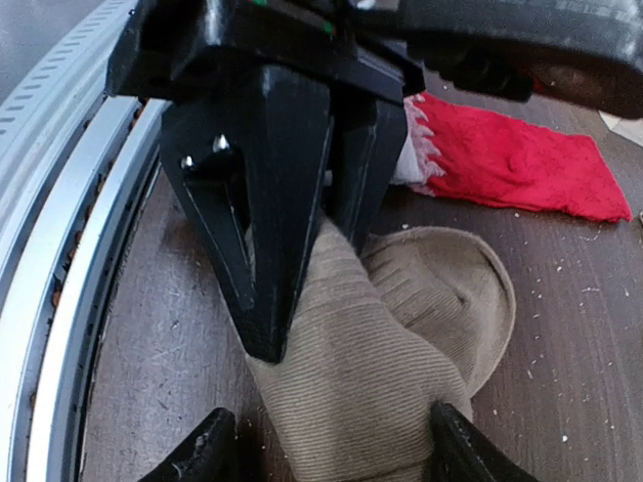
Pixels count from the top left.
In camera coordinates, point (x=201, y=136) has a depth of 9 cm.
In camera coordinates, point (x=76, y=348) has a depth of 10 cm.
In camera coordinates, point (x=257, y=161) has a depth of 8 cm.
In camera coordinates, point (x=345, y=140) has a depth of 10 cm.
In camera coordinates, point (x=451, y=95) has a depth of 23 cm.
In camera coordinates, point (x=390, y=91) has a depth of 10 cm.
